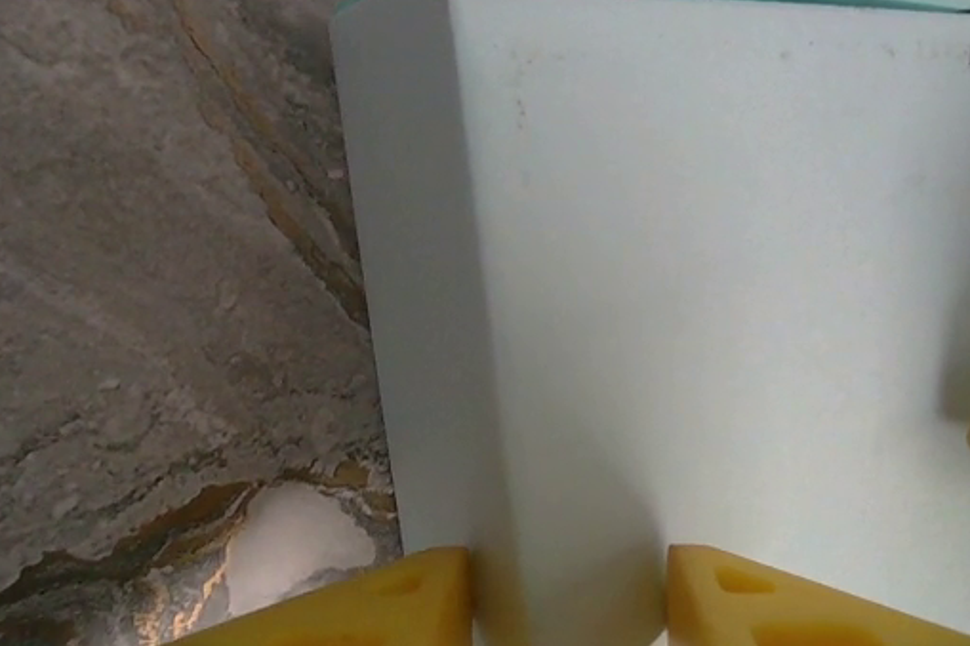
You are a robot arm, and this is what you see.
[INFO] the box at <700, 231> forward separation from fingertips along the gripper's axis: 18 mm
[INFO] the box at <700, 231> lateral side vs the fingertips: right
